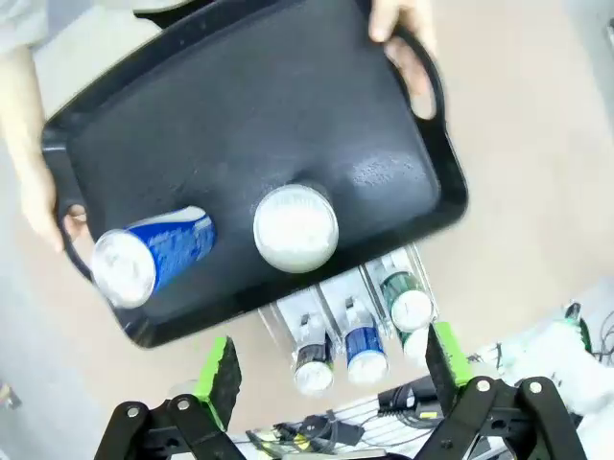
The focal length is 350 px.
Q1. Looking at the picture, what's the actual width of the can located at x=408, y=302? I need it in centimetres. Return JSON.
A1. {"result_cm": 4.7}

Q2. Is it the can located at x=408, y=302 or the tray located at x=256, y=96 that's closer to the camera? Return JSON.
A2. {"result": "tray"}

